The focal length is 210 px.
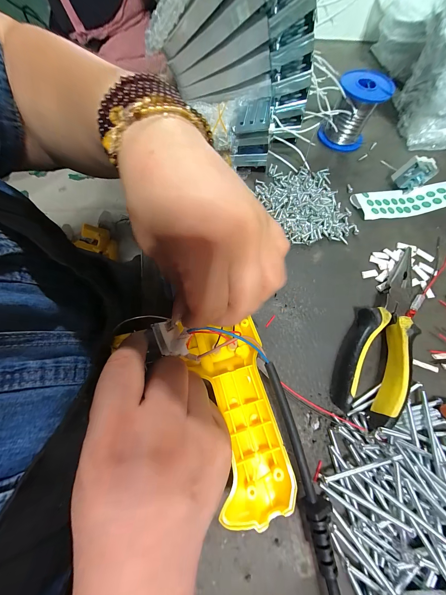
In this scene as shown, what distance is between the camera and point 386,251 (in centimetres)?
24.4

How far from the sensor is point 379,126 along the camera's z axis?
0.329m

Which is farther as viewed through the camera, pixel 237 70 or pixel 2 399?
pixel 237 70

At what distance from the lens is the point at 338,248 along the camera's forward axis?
249 millimetres

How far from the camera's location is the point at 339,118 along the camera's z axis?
289 millimetres

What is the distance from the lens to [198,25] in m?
0.212

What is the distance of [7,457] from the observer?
4.19 inches

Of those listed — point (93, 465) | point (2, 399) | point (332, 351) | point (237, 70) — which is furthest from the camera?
point (237, 70)

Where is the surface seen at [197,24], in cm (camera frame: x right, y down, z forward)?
(-2.5, -27.1, 21.1)

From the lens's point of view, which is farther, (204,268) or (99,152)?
(99,152)

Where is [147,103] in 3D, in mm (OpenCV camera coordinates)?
(-38, -98, 108)

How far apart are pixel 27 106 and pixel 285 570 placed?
39.5 cm

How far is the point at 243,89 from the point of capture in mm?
249

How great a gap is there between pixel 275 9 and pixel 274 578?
0.457 m

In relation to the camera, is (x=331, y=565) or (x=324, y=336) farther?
(x=324, y=336)

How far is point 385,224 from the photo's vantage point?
262mm

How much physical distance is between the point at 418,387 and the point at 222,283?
0.213 meters

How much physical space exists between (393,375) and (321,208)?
0.188 meters

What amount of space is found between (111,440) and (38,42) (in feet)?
0.958

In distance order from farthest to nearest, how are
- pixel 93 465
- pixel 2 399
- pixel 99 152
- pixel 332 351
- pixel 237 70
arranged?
pixel 237 70
pixel 332 351
pixel 99 152
pixel 2 399
pixel 93 465

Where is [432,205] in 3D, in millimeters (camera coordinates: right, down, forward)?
(270, -118, 273)

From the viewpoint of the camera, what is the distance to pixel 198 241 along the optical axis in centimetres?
10.0

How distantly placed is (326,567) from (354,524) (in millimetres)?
38
